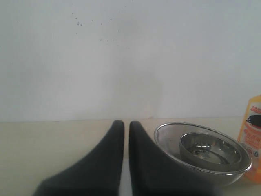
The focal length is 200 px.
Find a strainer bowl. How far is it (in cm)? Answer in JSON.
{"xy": [168, 140], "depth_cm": 56.1}
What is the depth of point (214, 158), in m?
0.50
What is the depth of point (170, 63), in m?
0.73
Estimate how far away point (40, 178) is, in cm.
42.6
